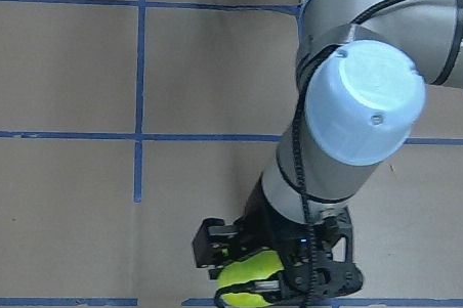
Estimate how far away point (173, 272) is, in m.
0.872
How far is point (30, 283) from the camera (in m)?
0.860
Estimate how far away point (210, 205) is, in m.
0.925
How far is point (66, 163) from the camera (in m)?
0.944
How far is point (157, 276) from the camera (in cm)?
87.2
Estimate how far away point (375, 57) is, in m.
0.490
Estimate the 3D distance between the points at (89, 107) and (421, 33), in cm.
55.0
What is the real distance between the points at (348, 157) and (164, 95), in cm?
53.8
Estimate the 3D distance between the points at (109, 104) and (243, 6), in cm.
27.3
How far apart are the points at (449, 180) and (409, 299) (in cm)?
18.7
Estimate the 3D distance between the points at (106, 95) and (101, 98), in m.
0.008
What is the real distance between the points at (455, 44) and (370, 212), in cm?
41.2
